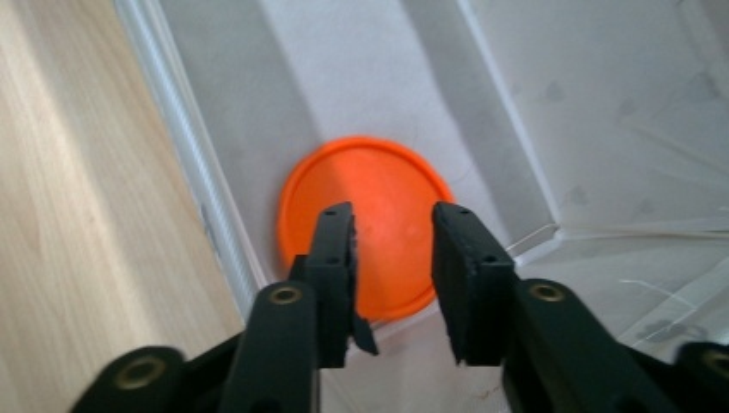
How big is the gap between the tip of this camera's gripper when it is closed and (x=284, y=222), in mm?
183

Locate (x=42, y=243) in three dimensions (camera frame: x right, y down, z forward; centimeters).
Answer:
(-22.7, 2.6, 26.2)

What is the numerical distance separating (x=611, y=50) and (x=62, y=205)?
40.6 cm

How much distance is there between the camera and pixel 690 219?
9.71 inches

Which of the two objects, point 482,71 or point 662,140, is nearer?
point 662,140

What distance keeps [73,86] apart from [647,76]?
0.41 meters

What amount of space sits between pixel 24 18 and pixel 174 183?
0.535ft

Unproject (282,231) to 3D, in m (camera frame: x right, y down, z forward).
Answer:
(-0.061, 0.019, 0.282)

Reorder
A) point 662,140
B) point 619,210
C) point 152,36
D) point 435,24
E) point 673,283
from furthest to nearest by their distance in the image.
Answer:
point 435,24
point 619,210
point 662,140
point 673,283
point 152,36

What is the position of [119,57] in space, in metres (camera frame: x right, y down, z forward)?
(-0.190, -0.116, 0.288)

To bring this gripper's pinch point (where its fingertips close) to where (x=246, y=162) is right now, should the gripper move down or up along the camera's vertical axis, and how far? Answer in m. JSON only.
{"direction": "up", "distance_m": 0.042}

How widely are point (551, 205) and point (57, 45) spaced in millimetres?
432

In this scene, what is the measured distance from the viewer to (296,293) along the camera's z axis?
7.1cm

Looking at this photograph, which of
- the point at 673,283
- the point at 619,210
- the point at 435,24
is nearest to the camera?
the point at 673,283

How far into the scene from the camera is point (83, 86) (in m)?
0.28

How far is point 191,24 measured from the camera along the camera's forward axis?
30.3 cm

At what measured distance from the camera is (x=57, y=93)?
0.28 m

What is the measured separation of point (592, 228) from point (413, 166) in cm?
16.6

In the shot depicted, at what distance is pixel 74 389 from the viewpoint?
25.8 centimetres

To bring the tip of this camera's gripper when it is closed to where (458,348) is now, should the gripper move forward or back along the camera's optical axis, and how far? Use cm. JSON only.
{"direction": "back", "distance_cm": 3.2}

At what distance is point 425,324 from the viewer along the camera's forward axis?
0.30m

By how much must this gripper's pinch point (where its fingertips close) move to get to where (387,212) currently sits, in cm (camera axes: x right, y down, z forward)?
(1.0, -0.1, 18.9)

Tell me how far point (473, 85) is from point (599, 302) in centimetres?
21.3

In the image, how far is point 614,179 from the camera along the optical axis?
0.951 feet

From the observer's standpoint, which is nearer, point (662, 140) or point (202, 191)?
point (202, 191)

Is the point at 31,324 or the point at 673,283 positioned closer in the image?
the point at 673,283

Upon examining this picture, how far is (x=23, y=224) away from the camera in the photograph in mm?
260
